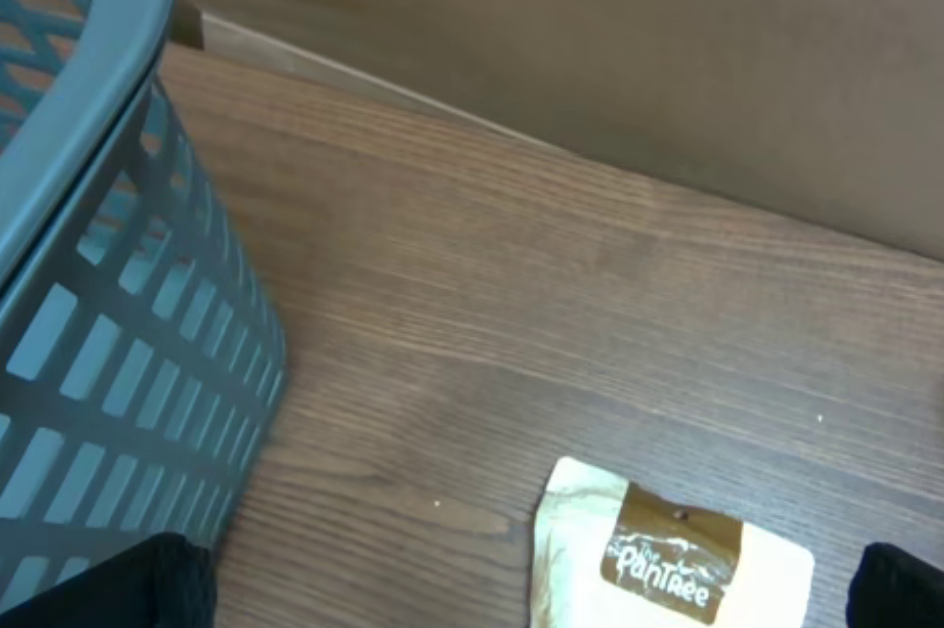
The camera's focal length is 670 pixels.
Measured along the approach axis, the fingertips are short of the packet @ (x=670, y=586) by 19.5 cm.
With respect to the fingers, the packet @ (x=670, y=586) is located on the right.
